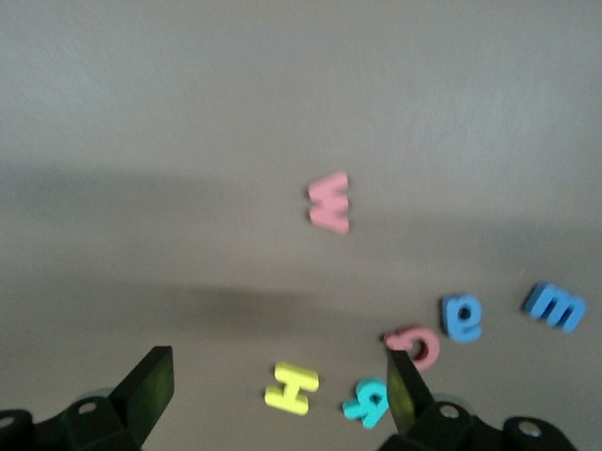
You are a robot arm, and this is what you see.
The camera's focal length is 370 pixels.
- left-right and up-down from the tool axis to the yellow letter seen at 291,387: 0.001 metres to the right, then 0.054 metres down.
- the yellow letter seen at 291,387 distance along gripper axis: 0.082 metres.
